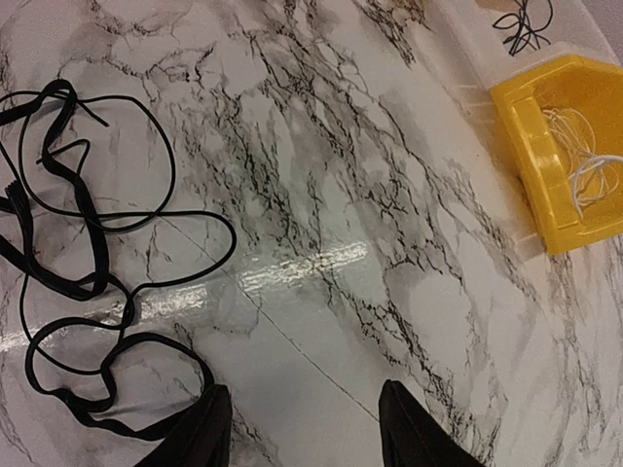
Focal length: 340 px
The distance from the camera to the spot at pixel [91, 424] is twelve centimetres.
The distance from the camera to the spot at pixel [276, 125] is eighteen centimetres.
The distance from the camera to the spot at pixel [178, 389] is fourteen centimetres.
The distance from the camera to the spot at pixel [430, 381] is seventeen centimetres.
